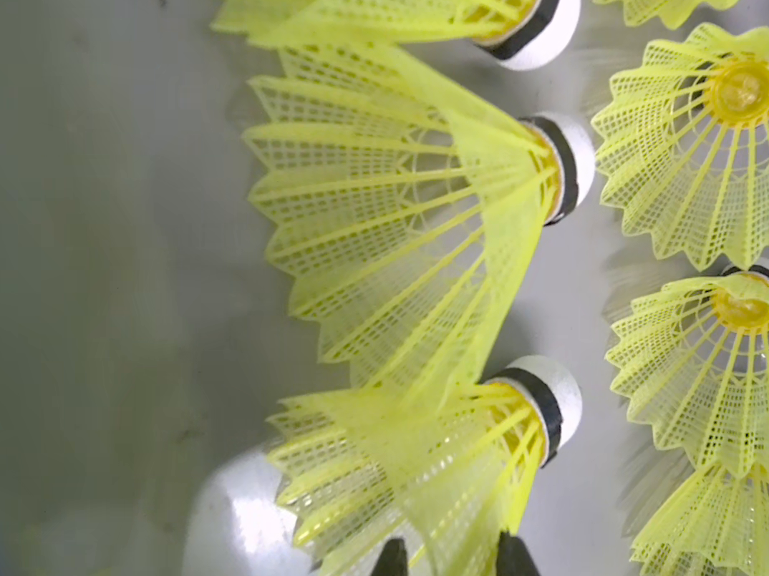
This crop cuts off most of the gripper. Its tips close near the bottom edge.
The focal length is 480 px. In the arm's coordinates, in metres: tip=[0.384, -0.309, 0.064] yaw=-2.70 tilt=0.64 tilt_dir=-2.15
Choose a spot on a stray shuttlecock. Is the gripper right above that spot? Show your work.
Stray shuttlecock: pixel (432, 506)
Going straight down, the gripper lands at: (453, 557)
Offset right in the image ≈ -0.007 m
Offset up in the image ≈ 0.014 m
Image right, in the arm's axes = (cos(yaw), sin(yaw)) = (cos(-2.70), sin(-2.70)) = (-0.904, -0.427)
Image up, in the arm's axes = (-sin(yaw), cos(yaw)) = (0.427, -0.904)
Move = offset right * image right + offset up * image up = -0.007 * (-0.904, -0.427) + 0.014 * (0.427, -0.904) = (0.012, -0.010) m
New position = tip + move = (0.384, -0.309) + (0.012, -0.010) = (0.396, -0.319) m
Length of the move = sqrt(0.012^2 + (-0.010)^2) = 0.016 m
Lined up (within 0.02 m)? 0.016 < 0.02, so yes
